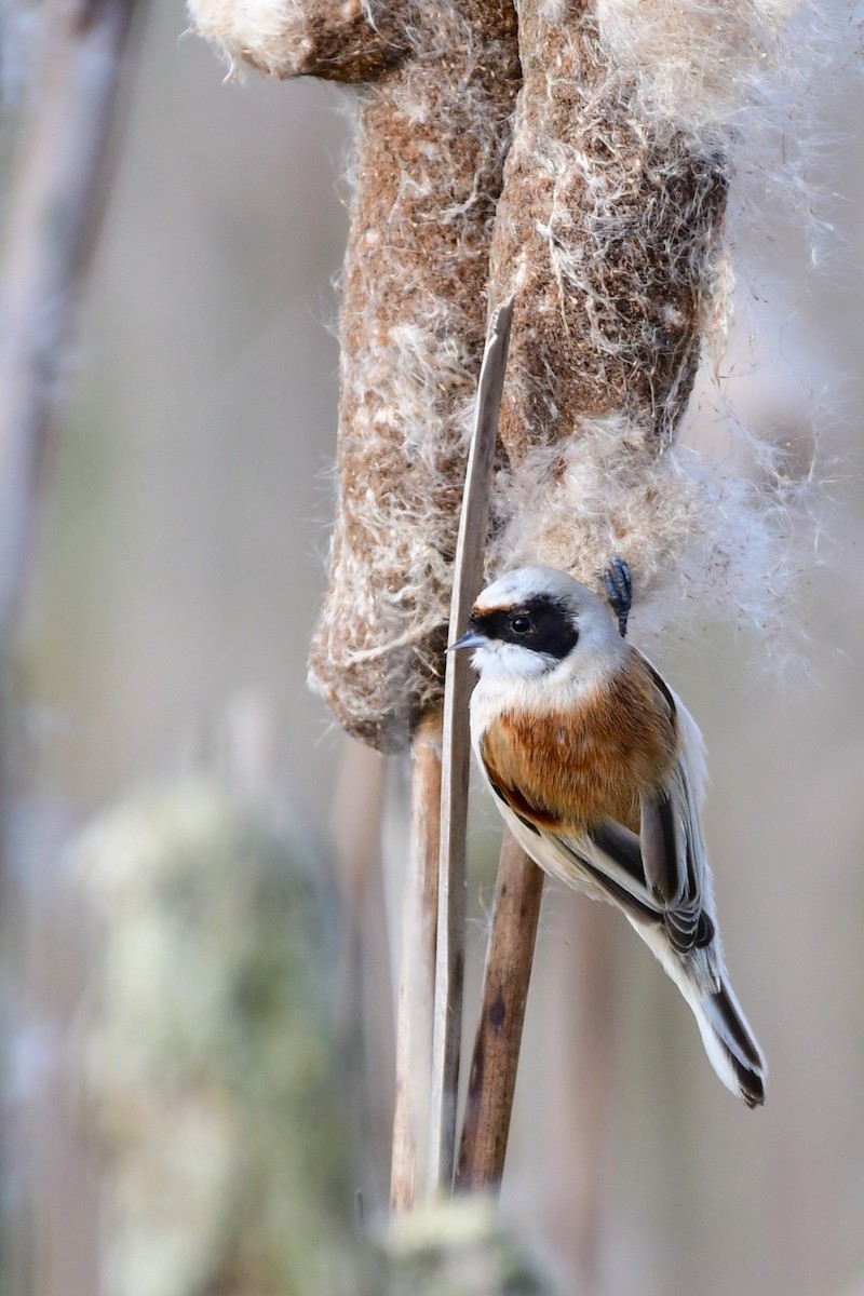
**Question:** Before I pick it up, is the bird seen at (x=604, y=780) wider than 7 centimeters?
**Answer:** No.

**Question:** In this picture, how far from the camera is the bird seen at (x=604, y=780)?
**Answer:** About 29.4 centimeters.

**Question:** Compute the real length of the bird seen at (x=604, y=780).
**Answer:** About 9.8 centimeters.

